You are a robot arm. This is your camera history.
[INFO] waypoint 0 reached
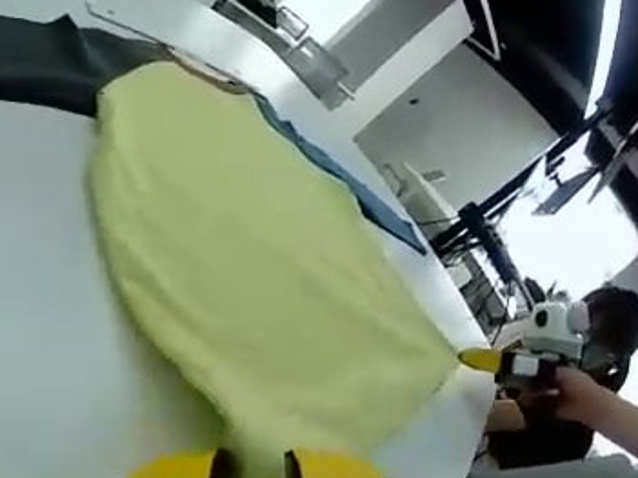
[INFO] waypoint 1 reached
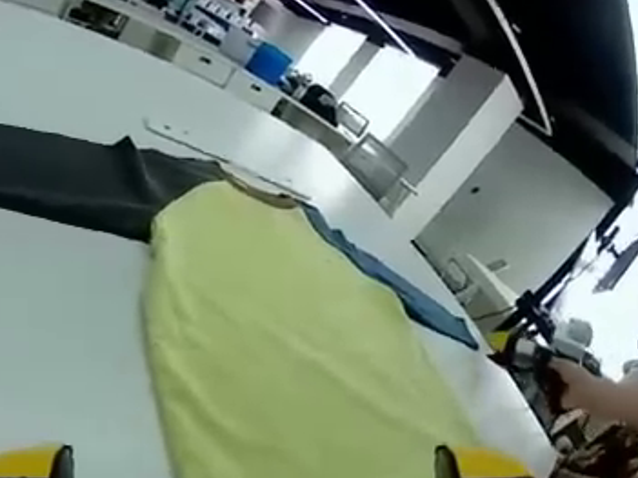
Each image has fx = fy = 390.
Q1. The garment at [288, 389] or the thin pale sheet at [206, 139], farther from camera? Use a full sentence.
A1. Of the garment at [288, 389] and the thin pale sheet at [206, 139], the camera is farther from the thin pale sheet.

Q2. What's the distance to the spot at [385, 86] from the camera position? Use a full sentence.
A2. Looking through the camera, the spot at [385, 86] is about 5.573 m away.

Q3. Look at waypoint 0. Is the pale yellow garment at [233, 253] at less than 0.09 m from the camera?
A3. No

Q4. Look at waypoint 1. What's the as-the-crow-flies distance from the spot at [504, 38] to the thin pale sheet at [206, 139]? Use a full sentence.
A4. In the real scene, the spot at [504, 38] and the thin pale sheet at [206, 139] are separated by 3.969 m, point to point.

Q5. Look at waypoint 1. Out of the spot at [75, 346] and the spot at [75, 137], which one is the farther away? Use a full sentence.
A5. Comparing the spot at [75, 346] with the spot at [75, 137], the object at greater depth is the spot at [75, 137].

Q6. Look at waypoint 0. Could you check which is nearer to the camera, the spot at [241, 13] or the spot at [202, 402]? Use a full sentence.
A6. Between the spot at [241, 13] and the spot at [202, 402], the one that comes first in depth is the spot at [202, 402].

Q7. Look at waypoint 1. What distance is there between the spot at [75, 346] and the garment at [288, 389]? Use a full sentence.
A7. The actual distance between the spot at [75, 346] and the garment at [288, 389] is close to 0.135 m.

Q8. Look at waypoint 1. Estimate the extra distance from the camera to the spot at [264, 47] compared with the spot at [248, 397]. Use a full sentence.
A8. The additional distance from the camera to the spot at [264, 47], beyond the spot at [248, 397], is 2.162 m.

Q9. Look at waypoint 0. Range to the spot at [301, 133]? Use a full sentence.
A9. The distance from the camera to the spot at [301, 133] is 0.560 m.

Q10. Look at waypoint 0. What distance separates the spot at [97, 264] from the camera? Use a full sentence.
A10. Relative to the camera, the spot at [97, 264] sits at a depth of 0.140 m.

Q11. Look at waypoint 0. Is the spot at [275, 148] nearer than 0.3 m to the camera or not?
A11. No

